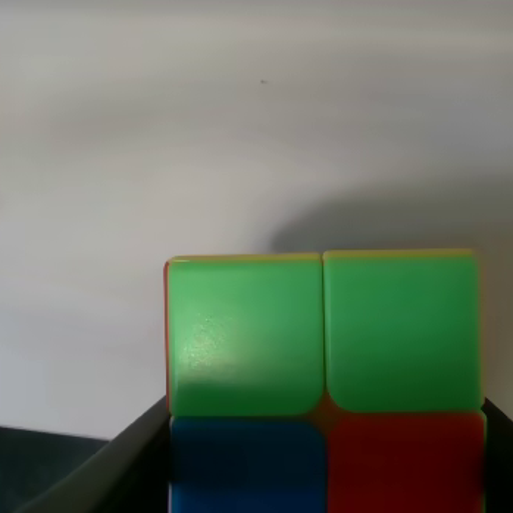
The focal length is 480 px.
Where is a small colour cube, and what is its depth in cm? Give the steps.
Position in the image: (400, 293)
Opposite edges: (401, 252), (404, 412)
Size in the image = √((404 - 401)² + (412 - 252)²) = 160 px
True size ≈ 2.5 cm
Distance from the camera = focal length × true size / size in the image = 480 × 2.5 / 160 = 7.5 cm
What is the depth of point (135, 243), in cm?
14.4
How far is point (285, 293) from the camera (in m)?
0.077
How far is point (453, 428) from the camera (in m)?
0.075
